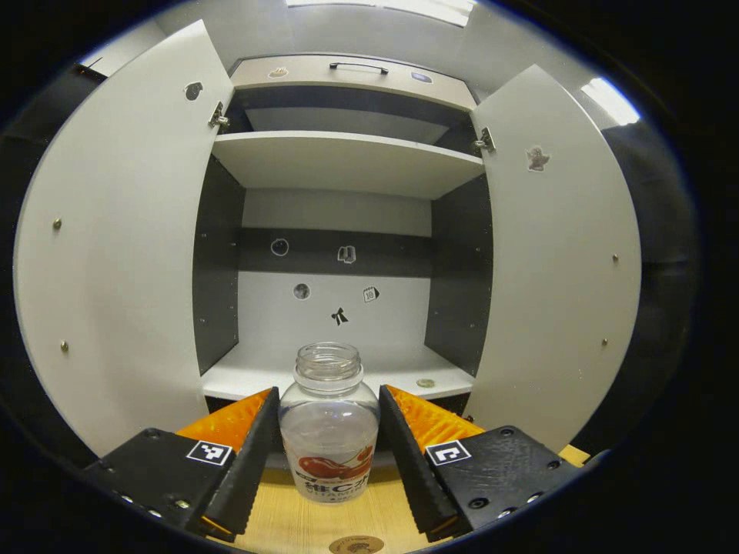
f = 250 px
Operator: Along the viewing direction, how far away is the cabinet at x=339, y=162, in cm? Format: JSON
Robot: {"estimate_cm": 39.9}
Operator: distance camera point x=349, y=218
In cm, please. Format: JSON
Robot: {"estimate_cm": 56.7}
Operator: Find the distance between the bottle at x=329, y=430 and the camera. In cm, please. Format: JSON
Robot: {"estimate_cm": 10.6}
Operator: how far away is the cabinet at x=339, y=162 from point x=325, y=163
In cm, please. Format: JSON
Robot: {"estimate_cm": 2.7}
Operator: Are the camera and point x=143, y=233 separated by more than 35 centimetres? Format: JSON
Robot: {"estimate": false}
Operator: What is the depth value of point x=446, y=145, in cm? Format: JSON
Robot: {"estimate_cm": 49.1}
